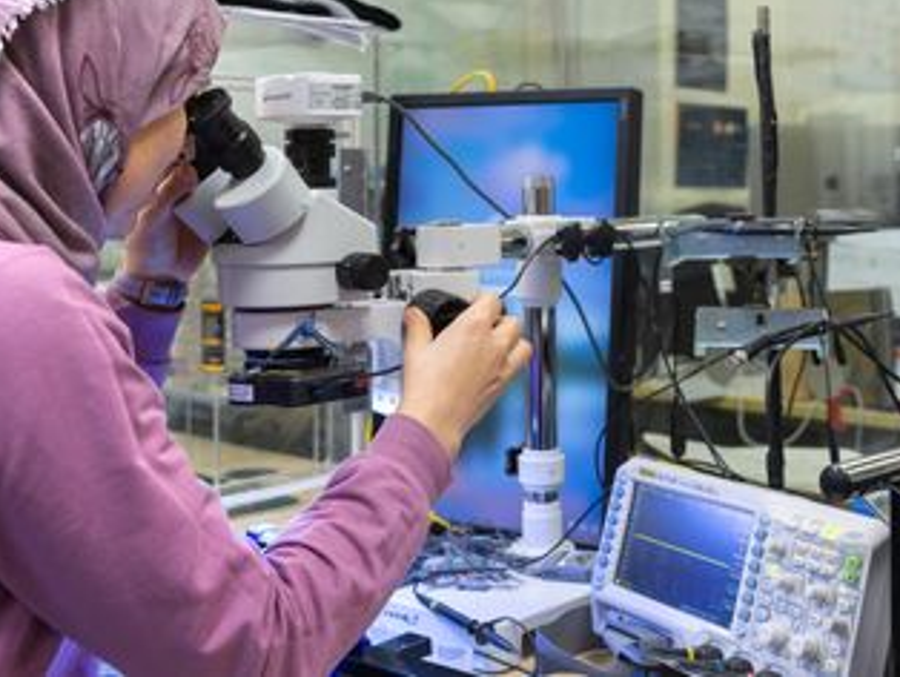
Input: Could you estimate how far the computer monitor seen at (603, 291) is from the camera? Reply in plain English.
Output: The depth is 6.2 feet.
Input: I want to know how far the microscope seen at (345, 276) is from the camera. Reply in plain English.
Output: Depth: 4.9 feet.
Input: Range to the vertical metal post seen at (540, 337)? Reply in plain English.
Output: 5.9 feet.
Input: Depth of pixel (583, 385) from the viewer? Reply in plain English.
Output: I'd estimate 6.2 feet.
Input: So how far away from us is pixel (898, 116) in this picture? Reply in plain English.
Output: About 8.6 feet.
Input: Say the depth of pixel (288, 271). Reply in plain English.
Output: About 4.8 feet from the camera.
